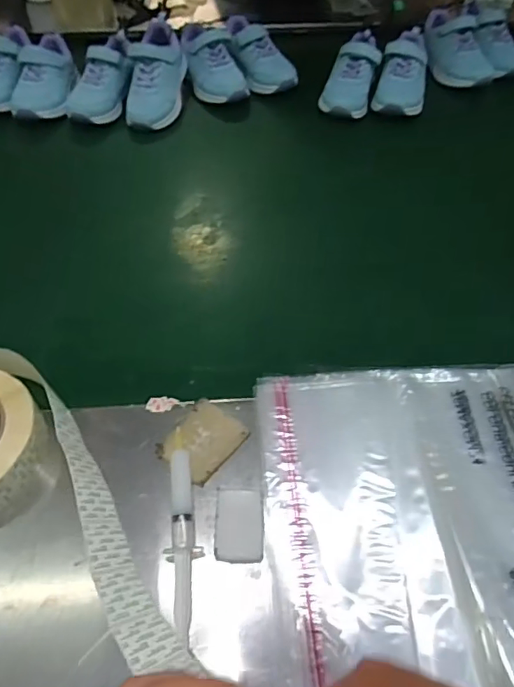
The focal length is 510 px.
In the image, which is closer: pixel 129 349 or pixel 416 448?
pixel 416 448

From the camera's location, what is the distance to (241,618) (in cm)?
37.0

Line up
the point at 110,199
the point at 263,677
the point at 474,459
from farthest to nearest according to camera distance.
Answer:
the point at 110,199
the point at 474,459
the point at 263,677

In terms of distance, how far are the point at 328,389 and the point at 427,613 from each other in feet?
0.631

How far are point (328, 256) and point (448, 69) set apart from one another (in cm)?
36.1

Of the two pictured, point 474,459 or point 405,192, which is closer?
point 474,459

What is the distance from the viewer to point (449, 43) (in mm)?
842

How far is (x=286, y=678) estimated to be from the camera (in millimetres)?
347

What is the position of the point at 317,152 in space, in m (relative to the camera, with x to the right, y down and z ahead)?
(0.099, -0.315, 0.841)

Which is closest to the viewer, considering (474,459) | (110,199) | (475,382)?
(474,459)

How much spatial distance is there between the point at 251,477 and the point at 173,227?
1.799 ft

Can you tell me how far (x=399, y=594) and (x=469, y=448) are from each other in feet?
0.460

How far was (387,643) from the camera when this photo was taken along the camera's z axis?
1.174 ft

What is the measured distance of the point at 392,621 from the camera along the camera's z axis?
1.204 ft

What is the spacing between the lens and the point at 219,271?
0.917 meters

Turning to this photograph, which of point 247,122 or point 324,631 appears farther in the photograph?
point 247,122

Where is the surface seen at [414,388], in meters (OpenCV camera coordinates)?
(0.145, 0.041, 0.473)

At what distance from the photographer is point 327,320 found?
88.2 centimetres

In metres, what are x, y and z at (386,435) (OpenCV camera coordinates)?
(0.114, 0.081, 0.449)

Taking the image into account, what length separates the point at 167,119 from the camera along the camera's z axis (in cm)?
77.2

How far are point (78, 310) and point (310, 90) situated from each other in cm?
51.6

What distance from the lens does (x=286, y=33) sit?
85.7 centimetres

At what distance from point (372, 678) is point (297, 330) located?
673 mm
